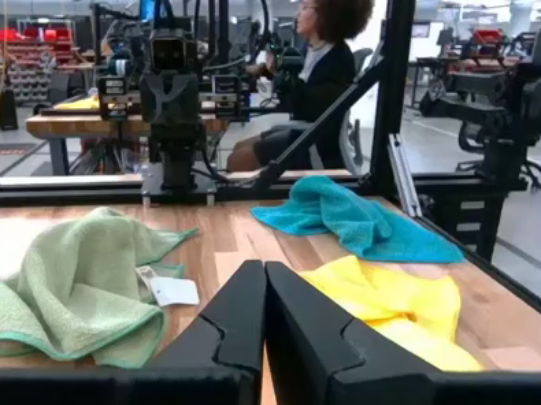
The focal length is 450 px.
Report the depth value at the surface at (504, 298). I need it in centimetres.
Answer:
Estimated at 49.0cm.
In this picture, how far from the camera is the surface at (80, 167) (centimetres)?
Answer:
190.1cm.
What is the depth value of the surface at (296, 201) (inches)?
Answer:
It's about 27.1in away.
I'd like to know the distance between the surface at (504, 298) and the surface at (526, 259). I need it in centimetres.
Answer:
251.4cm or so.
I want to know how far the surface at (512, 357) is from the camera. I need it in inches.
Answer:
Looks like 15.6in.
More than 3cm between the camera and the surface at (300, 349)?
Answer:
yes
